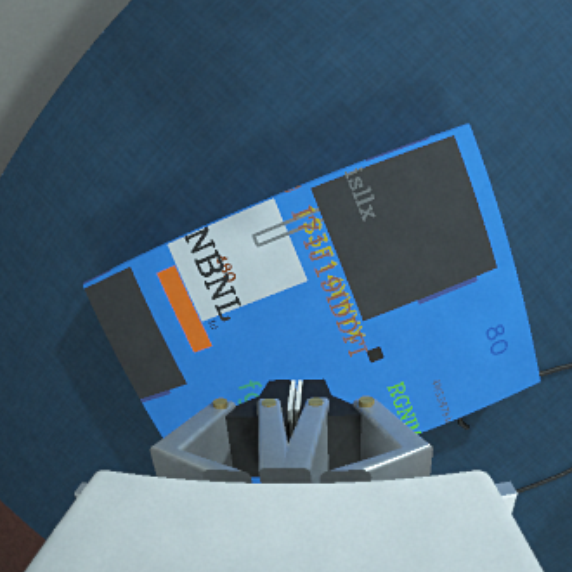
How much further along its pointing direction must the tool tip go to reach the level of the surface at (208, 344)? Answer in centimetres. Leave out the unit. 7.0
Say which of the surface at (318, 132) and the book is closer to the gripper's fingertips. book
What's the lateral misalignment of the surface at (208, 344) relative to the jaws? Answer in centimetres. Leave out the unit. Use signs: + is right. -5.1
